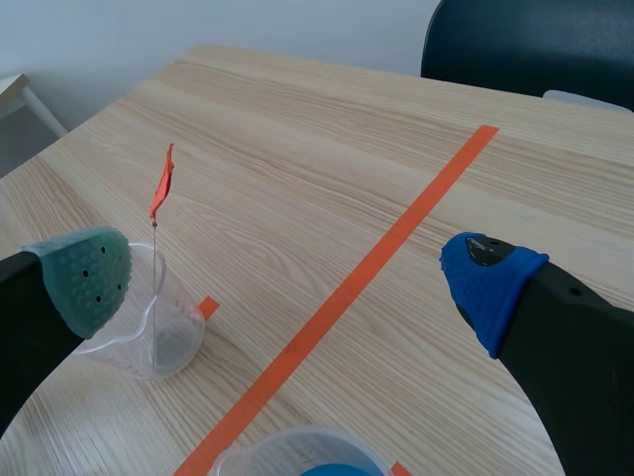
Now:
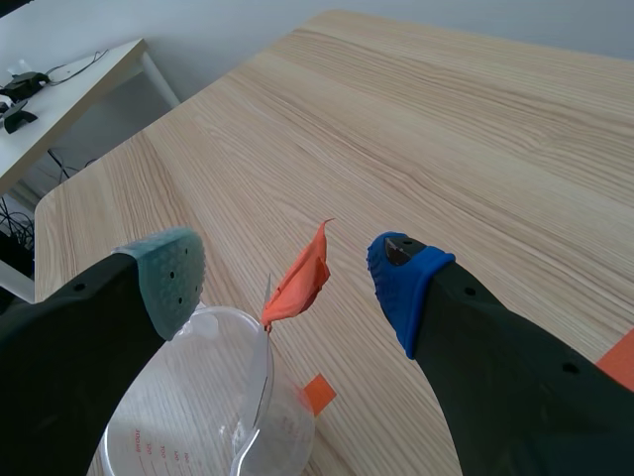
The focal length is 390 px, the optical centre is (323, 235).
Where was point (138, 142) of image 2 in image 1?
[34, 165]
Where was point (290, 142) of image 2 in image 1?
[176, 149]
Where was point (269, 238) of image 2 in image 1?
[164, 219]
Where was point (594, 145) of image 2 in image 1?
[380, 127]
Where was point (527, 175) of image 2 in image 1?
[341, 150]
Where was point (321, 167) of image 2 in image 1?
[202, 164]
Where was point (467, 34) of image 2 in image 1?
[306, 60]
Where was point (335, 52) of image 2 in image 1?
[209, 78]
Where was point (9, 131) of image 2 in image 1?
out of view
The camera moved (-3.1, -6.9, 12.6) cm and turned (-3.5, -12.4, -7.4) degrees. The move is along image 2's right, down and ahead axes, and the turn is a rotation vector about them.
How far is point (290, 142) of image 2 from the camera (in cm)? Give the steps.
In image 1: (176, 149)
Lens distortion: small
Without the rotation = (176, 149) rotated by (3.5, 12.4, 7.4) degrees = (278, 116)
Shift in y = 116 - 142 = -26 px
Pixels from centre = 116 - 235 = -119 px
Depth = (focal length * move down - pixels from centre * move ahead) / shift = (390 * (-6.9) - (-119) * 12.6) / (-26) = (-2691 - (-1499.4)) / (-26) = -1191.6 / (-26) = 45.8 cm
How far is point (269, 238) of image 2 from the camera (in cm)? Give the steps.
In image 1: (164, 219)
Lens distortion: small
Without the rotation = (164, 219) rotated by (3.5, 12.4, 7.4) degrees = (260, 183)
Shift in y = 183 - 238 = -55 px
Pixels from centre = 183 - 235 = -52 px
Depth = (focal length * move down - pixels from centre * move ahead) / shift = (390 * (-6.9) - (-52) * 12.6) / (-55) = (-2691 - (-655.2)) / (-55) = -2035.8 / (-55) = 37.0 cm
